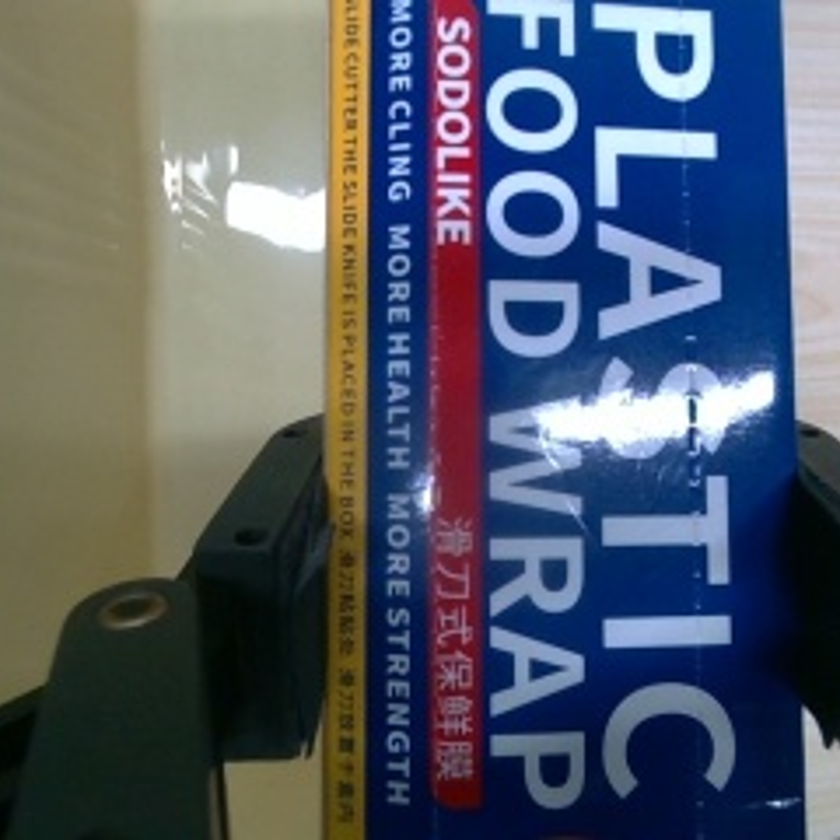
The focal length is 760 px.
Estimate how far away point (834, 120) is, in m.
0.305
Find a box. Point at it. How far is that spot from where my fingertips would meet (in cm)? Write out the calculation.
Where the fingertips would meet: pixel (534, 470), depth: about 11.4 cm
Box: pixel (558, 460), depth: about 8.5 cm
Ahead = object depth - fingertip depth = 8.5 - 11.4 = -2.9 cm
Right of the fingertips: about 0.0 cm
Down from the fingertips: about -0.3 cm
Distance = sqrt(ahead^2 + right^2 + down^2) = sqrt((-2.9)^2 + 0.0^2 + (-0.3)^2) = 2.9 cm
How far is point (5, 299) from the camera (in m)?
0.177
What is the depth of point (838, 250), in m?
0.312
